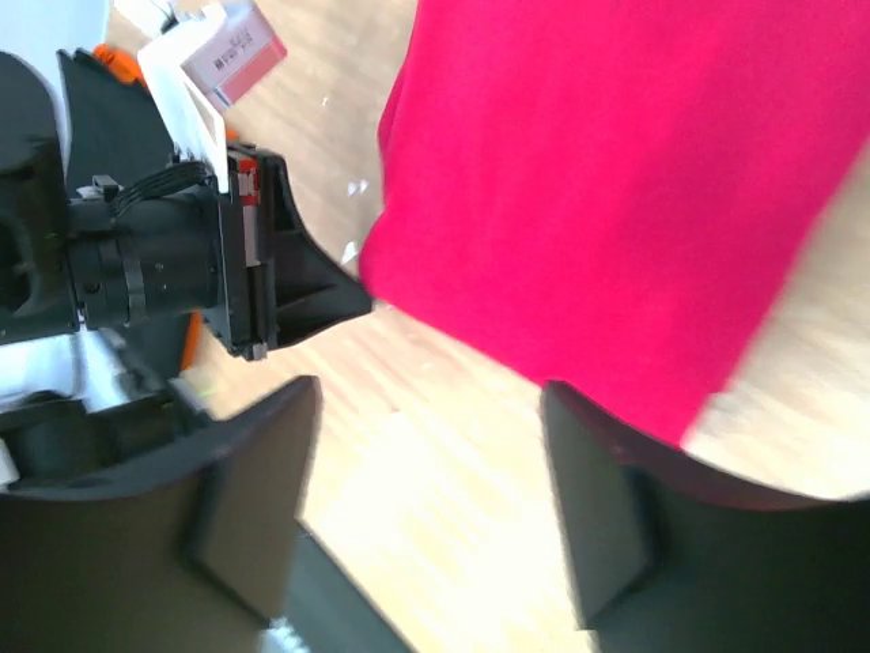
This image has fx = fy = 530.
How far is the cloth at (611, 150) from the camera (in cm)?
25.2
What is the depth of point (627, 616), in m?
0.083
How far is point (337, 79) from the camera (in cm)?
33.7
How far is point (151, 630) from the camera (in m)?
0.069
